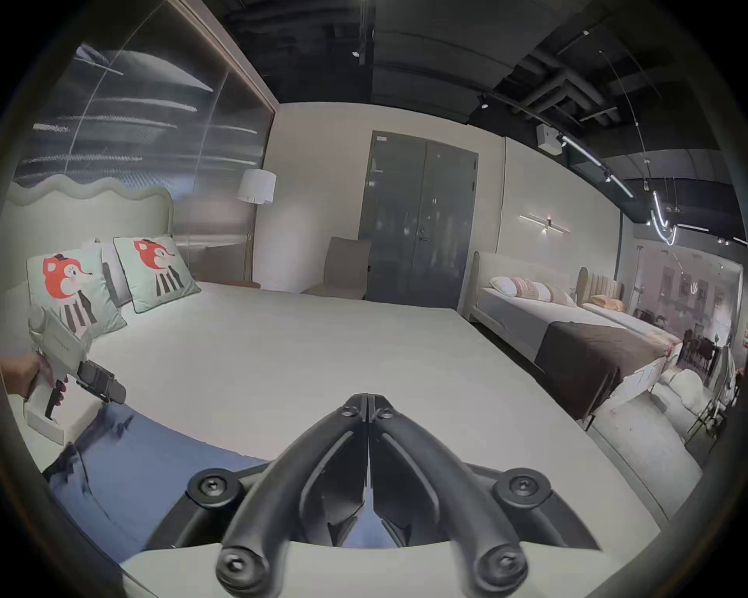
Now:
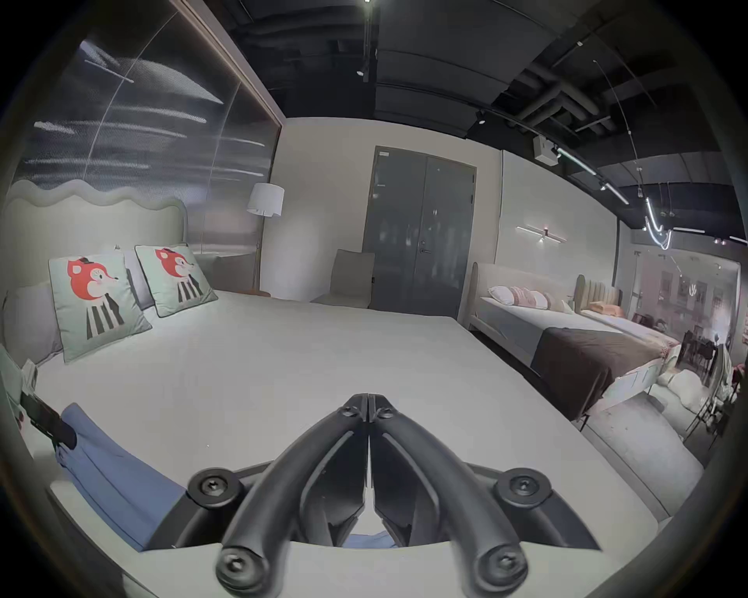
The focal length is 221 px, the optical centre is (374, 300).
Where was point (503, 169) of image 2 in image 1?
[505, 156]
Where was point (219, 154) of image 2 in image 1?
[209, 142]
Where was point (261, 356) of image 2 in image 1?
[234, 357]
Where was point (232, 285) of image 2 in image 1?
[221, 276]
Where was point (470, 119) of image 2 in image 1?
[472, 104]
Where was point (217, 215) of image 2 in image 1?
[206, 204]
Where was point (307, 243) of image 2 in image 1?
[301, 232]
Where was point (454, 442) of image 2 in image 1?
hidden
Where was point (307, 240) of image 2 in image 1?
[301, 228]
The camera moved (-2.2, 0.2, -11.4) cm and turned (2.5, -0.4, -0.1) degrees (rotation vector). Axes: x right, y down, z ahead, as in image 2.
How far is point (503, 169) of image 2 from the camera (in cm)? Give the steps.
Same point in image 1: (505, 156)
Lens distortion: too large to triangulate
Estimated depth ≈ 257.0 cm
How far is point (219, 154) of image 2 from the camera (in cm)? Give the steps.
Same point in image 1: (209, 142)
Lens distortion: too large to triangulate
Estimated depth ≈ 142.4 cm
